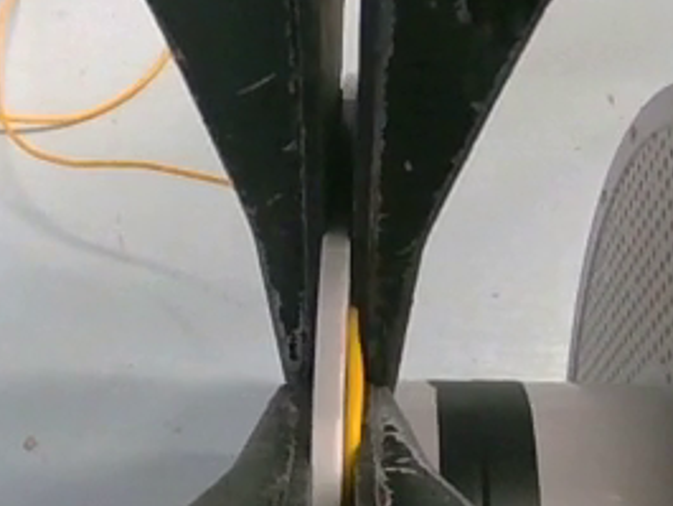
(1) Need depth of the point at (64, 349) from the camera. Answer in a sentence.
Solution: The range from the camera to the point at (64, 349) is 32.4 cm.
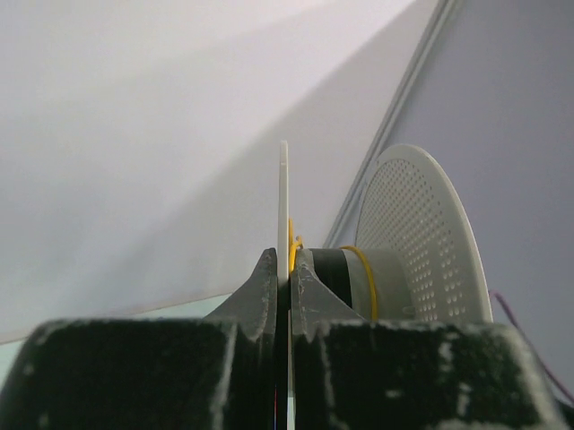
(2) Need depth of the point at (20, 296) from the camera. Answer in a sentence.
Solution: The range from the camera to the point at (20, 296) is 62.0 cm.
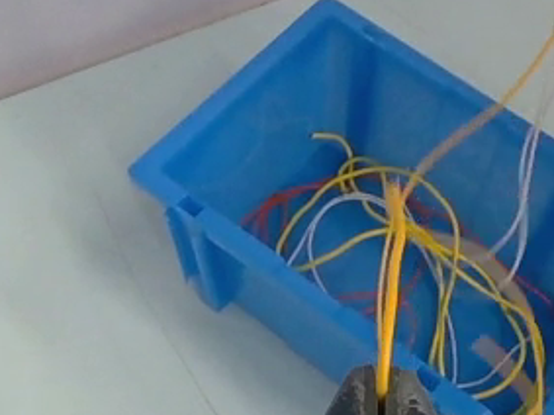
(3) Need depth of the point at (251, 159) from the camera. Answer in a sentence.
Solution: The range from the camera to the point at (251, 159) is 44.6 cm.
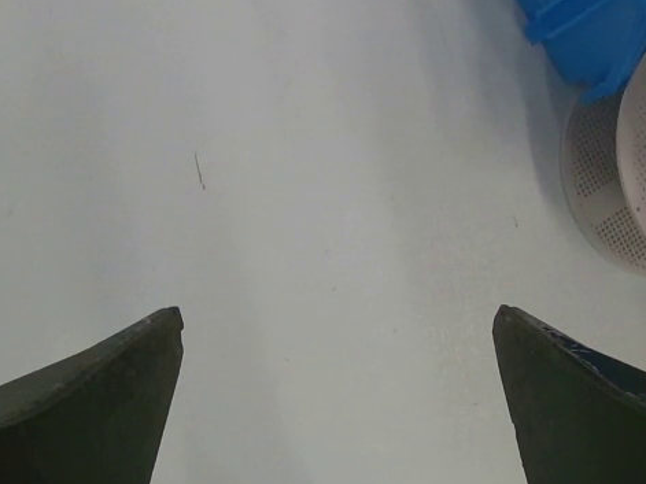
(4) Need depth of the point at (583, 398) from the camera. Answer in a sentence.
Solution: The range from the camera to the point at (583, 398) is 9.2 cm.
